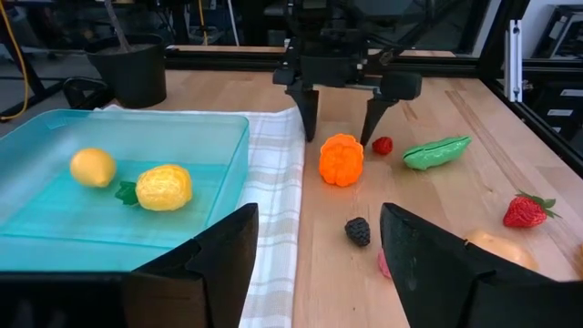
How far is the blackberry near 357,228 from where the picture was taken?
=> approximately 276 mm
How far is the green leaf near 126,195 from where the picture was taken?
=> approximately 302 mm
How far is the yellow lemon near 92,167 from where the picture was taken?
=> approximately 317 mm
How far should the jaws open to grab the blackberry near 357,228?
=> approximately 22 mm
